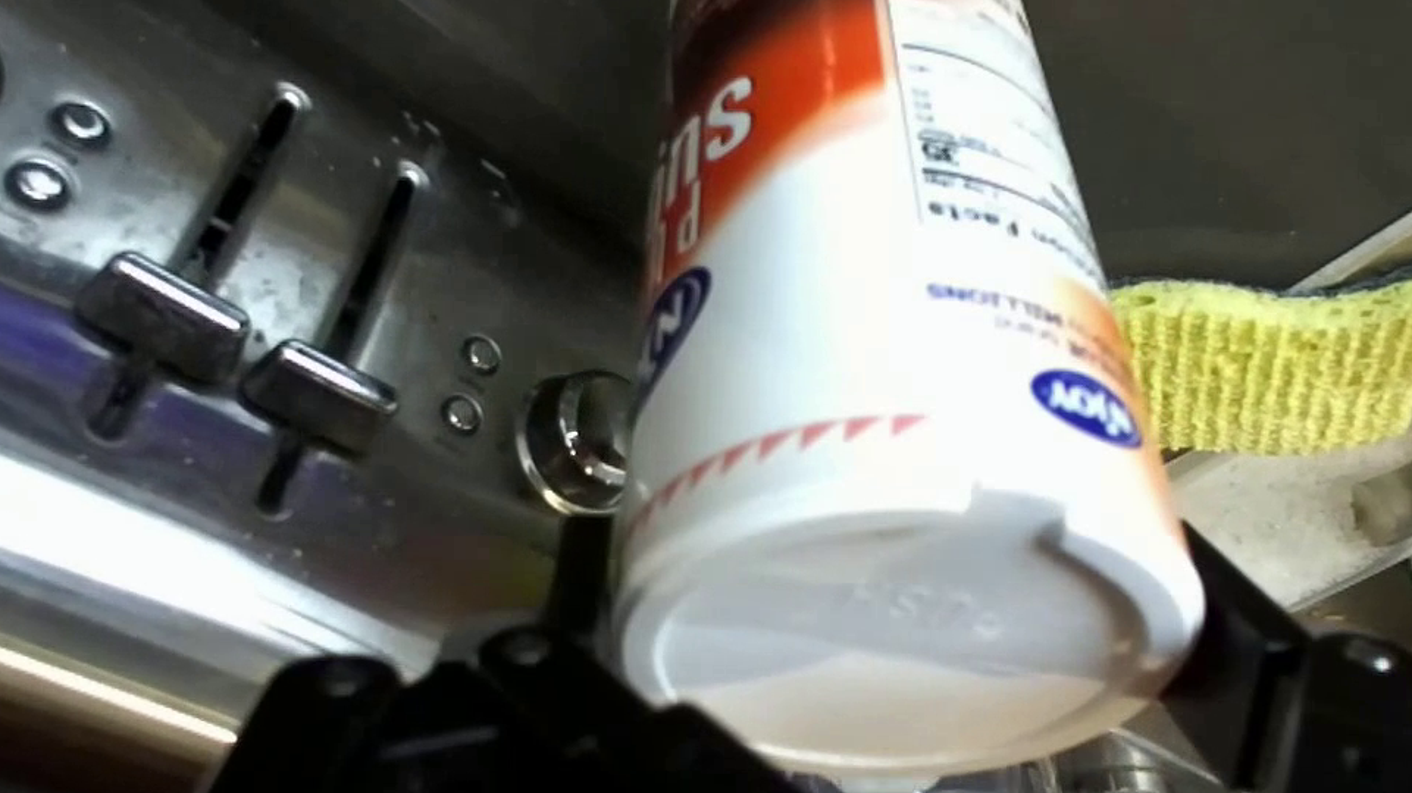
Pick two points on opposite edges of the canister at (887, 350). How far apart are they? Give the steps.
True size ≈ 6.6 cm
Opposite edges: (642, 350), (1129, 350)
Apparent size = 1129 - 642 = 487 px
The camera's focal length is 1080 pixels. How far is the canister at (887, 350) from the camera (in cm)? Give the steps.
Distance = focal length * true size / apparent size = 1080 * 6.6 / 487 = 14.6 cm
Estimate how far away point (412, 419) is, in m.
0.250
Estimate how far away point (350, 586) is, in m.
0.230
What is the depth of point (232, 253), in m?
0.238
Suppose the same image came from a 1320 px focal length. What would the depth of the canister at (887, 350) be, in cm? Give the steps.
Distance = focal length * true size / apparent size = 1320 * 6.6 / 487 = 17.9 cm
